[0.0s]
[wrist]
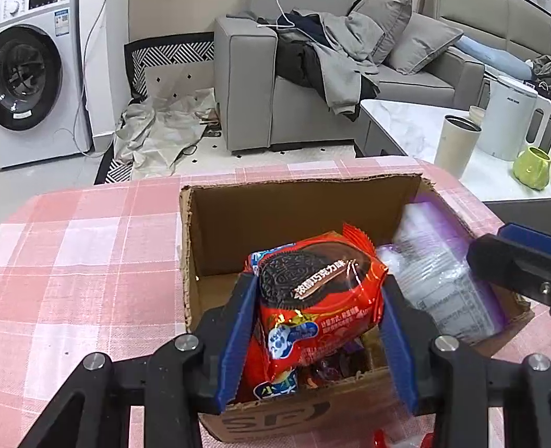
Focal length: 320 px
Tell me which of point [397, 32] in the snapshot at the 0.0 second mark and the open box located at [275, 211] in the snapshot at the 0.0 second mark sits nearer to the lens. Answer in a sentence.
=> The open box located at [275, 211] in the snapshot at the 0.0 second mark is closer to the camera.
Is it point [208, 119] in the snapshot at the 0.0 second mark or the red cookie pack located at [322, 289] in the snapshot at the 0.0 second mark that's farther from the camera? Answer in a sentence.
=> Point [208, 119] in the snapshot at the 0.0 second mark is the farther one.
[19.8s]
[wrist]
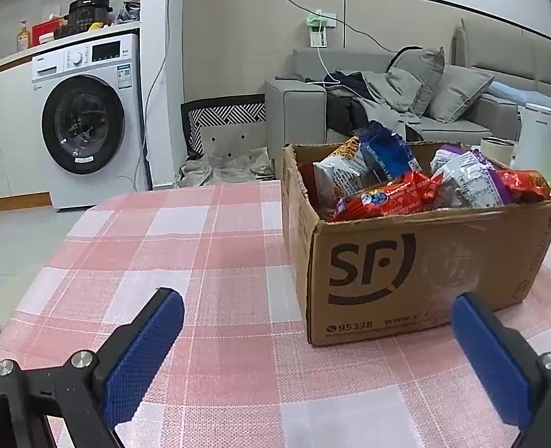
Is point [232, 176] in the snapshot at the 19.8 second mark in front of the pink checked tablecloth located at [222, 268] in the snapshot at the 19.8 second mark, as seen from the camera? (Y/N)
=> N.
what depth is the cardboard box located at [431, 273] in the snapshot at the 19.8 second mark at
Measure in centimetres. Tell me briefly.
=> Approximately 23.5 centimetres.
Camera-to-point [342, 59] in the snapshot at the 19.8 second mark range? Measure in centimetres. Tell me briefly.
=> Depth: 199.7 centimetres.
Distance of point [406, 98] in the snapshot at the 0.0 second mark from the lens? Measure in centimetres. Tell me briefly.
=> Somewhere near 157.7 centimetres.
